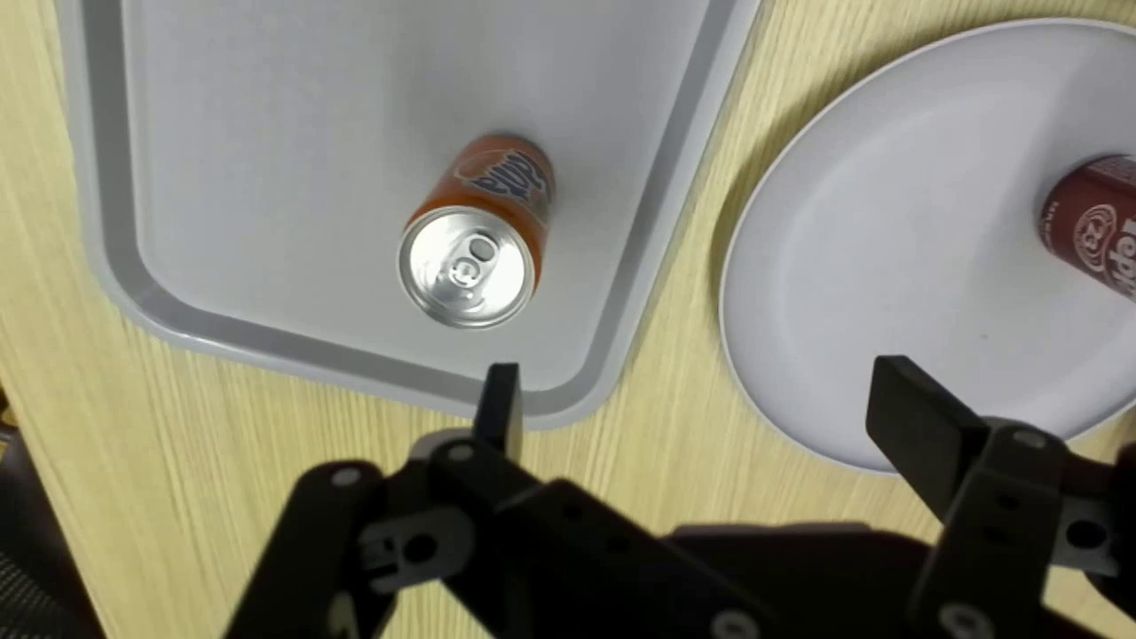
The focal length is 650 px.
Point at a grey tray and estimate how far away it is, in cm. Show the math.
Pixel: (266, 195)
Edges: (82, 215), (678, 215)
Span in pixels = 678 - 82 = 596 px
Actual span ≈ 31.8 cm
Depth = focal length · actual span / span in pixels = 650 · 31.8 / 596 = 34.7 cm
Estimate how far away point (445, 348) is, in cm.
39.6
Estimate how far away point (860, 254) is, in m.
0.35
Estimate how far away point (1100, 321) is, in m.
0.36
